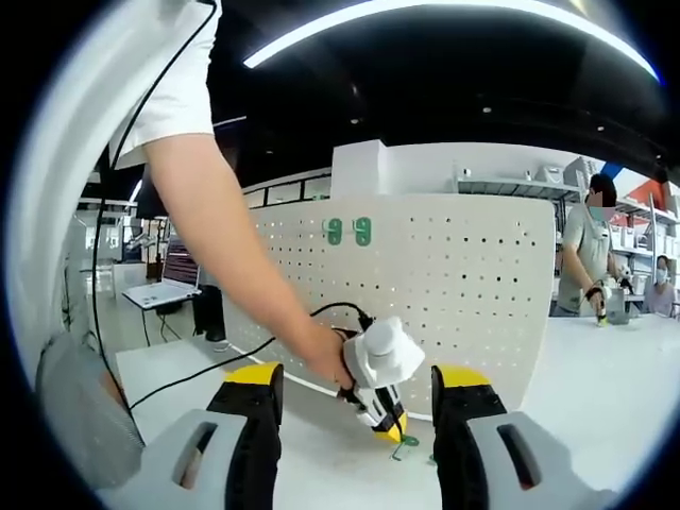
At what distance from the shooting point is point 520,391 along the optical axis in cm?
23.6

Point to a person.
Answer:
(590, 255)

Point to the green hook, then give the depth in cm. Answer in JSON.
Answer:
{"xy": [410, 441], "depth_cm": 24.2}

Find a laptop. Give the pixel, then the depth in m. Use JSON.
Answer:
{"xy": [165, 291], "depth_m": 0.642}

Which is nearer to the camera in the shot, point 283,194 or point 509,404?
point 509,404

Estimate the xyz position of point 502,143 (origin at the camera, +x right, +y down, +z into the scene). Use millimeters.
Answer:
(1948, -1515, 2149)

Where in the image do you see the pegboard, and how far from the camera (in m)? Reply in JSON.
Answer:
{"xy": [457, 287], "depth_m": 0.290}

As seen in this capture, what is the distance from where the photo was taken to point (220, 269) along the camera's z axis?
0.645 feet

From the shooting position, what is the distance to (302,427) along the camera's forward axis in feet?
0.934

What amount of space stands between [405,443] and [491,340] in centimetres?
19.9

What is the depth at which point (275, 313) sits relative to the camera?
0.222 m

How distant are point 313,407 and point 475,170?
9.618 feet

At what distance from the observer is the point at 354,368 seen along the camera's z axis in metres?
0.230

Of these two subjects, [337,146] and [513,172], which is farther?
[337,146]

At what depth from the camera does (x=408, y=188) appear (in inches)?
109.24

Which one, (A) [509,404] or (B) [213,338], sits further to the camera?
(B) [213,338]

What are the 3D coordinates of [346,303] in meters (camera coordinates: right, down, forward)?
(-0.008, 0.070, 0.365)

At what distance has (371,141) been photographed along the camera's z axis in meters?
2.767

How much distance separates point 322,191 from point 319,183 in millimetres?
196

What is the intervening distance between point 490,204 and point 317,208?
285 mm

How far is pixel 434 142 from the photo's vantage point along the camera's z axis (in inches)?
102.05
